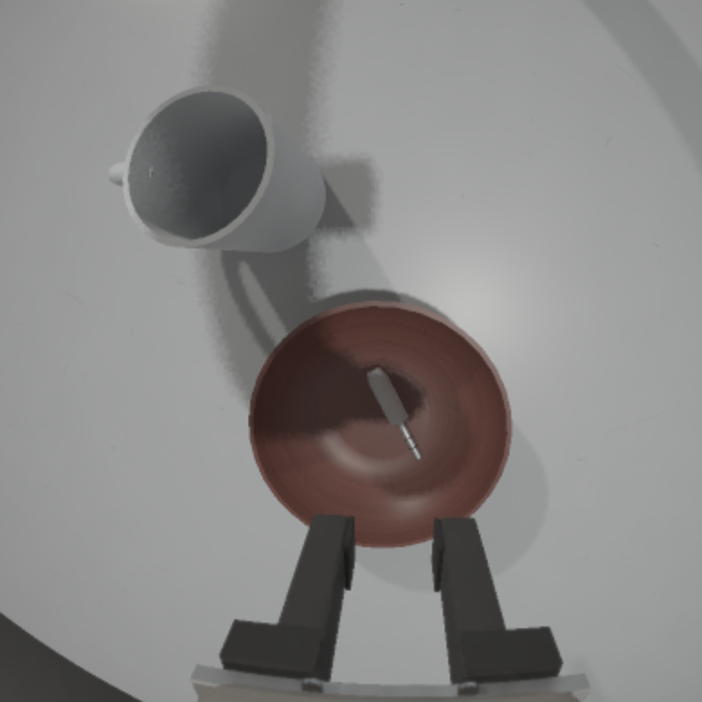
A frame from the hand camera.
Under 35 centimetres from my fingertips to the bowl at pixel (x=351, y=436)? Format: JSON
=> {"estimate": true}
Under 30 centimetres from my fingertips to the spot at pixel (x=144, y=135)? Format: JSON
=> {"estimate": true}
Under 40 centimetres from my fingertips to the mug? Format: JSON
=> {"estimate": true}
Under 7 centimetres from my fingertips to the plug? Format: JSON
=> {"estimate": false}
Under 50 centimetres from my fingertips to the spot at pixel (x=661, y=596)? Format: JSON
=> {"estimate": true}
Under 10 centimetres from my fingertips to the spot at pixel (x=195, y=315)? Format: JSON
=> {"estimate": false}
